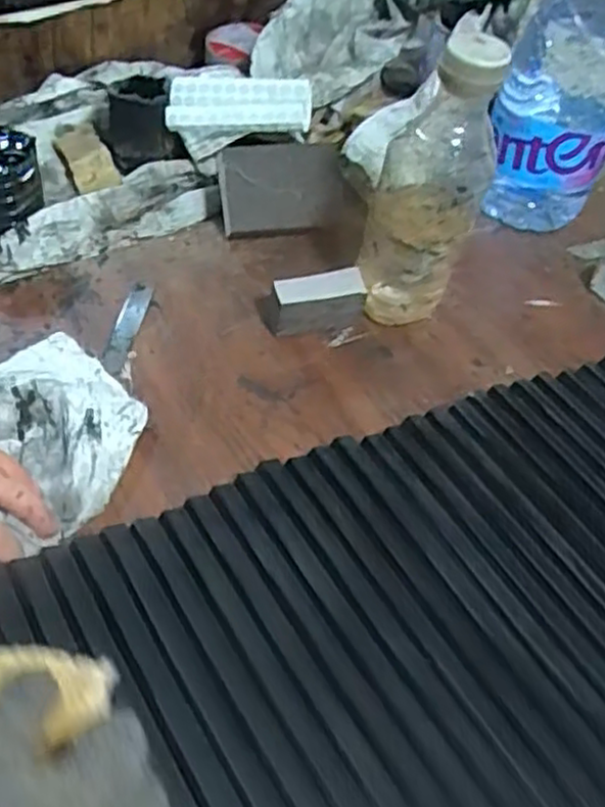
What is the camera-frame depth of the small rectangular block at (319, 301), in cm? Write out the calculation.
Edge pixels: (275, 308), (366, 292)
Actual span across the view ≈ 6.9 cm
Apparent span = √((366 − 275)² + (308 − 292)²) = 92 px
Focal length ≈ 770 px
Distance from the camera = focal length × actual span ÷ apparent span = 770 × 6.9 ÷ 92 = 57.8 cm
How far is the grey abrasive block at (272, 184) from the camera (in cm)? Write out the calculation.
Edge pixels: (219, 190), (342, 190)
Actual span across the view ≈ 10.2 cm
Apparent span = 342 − 219 = 123 px
Distance from the camera = focal length × actual span ÷ apparent span = 770 × 10.2 ÷ 123 = 63.9 cm
